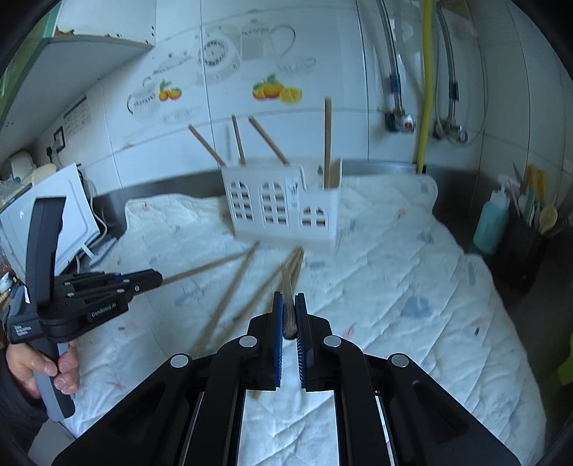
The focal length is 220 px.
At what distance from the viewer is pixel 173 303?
0.281 meters

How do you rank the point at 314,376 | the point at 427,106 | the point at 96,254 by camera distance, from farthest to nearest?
the point at 96,254 → the point at 427,106 → the point at 314,376

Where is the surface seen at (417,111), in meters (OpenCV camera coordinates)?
(0.280, -0.281, 0.344)

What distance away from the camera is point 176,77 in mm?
339

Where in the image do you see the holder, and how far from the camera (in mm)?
(283,207), 334 mm

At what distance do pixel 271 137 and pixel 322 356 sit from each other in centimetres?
43.3

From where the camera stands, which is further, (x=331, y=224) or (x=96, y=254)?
(x=96, y=254)

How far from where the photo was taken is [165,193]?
47.7 centimetres

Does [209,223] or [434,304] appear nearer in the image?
[434,304]

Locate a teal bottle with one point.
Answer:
(491,222)

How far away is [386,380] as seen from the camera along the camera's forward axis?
0.061 meters

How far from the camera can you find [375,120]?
0.375 meters

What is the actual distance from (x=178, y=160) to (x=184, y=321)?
382 millimetres

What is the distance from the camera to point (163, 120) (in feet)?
1.303

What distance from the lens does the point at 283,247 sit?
0.373 metres

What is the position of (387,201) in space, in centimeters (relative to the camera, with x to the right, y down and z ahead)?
(21.6, -8.9, 42.9)

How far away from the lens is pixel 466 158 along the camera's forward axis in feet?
1.225

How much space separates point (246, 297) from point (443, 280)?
11.33 inches

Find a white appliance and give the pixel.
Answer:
[76,218]

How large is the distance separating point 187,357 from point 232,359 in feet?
0.057

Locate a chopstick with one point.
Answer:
[288, 315]

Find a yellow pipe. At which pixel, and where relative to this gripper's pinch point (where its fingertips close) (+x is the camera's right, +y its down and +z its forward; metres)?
[428,90], offset (0.282, -0.341, 0.160)
